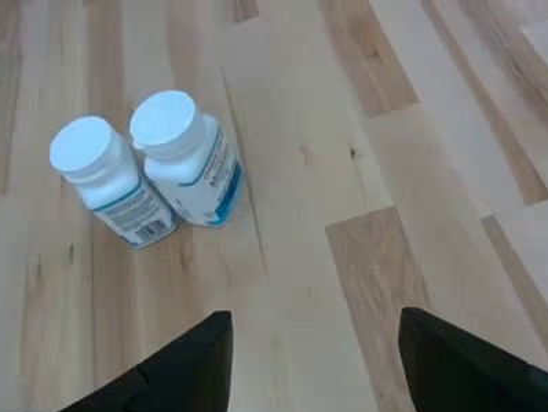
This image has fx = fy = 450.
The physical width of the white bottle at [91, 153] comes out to 3.8 cm.
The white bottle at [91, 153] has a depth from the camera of 24.5 cm.
